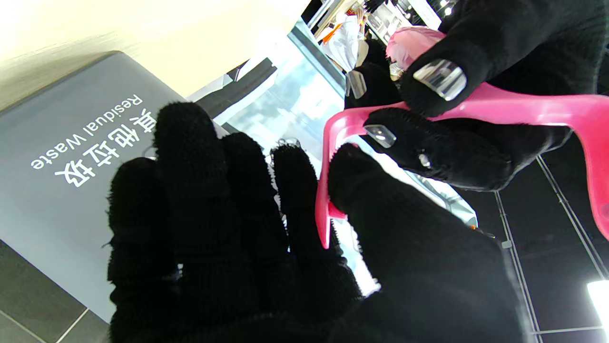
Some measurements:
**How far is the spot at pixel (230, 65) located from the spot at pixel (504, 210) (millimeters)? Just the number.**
3389

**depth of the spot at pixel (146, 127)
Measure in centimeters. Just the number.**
24.9

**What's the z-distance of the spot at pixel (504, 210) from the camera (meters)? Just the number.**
2.853

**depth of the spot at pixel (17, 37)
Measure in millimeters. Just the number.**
175

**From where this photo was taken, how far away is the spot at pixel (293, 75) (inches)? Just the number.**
39.0

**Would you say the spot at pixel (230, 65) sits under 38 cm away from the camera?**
no

